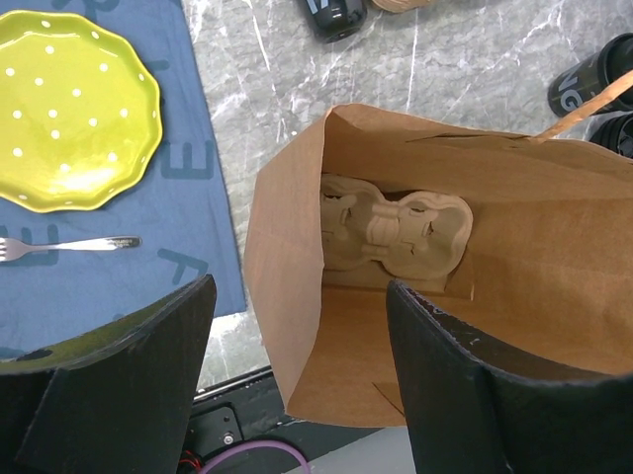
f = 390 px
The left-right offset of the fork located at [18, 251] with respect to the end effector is 29.6 cm left.
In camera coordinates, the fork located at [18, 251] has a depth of 38.7 cm.
